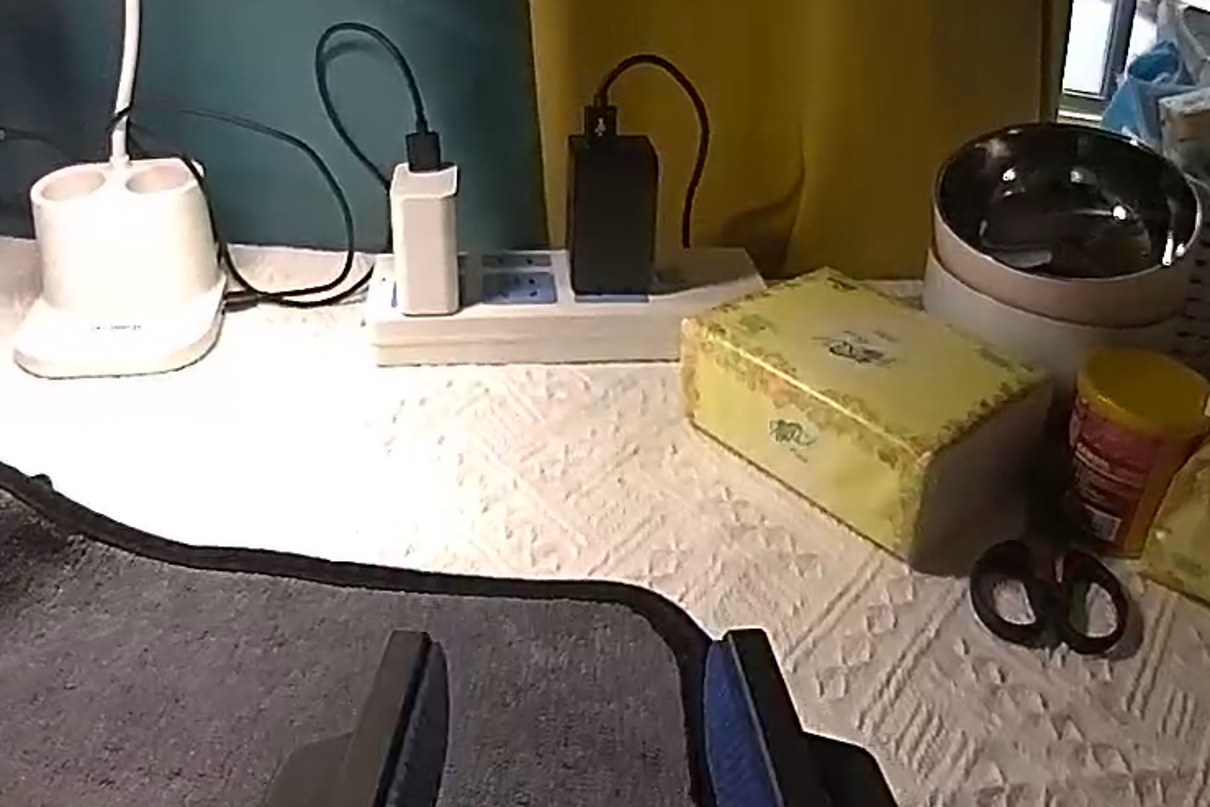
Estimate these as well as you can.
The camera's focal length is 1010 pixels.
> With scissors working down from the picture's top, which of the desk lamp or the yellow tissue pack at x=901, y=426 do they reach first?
the desk lamp
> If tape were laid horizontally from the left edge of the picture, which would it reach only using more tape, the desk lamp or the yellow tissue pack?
the yellow tissue pack
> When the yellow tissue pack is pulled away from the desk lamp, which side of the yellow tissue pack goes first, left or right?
right
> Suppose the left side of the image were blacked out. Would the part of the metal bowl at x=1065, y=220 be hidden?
no
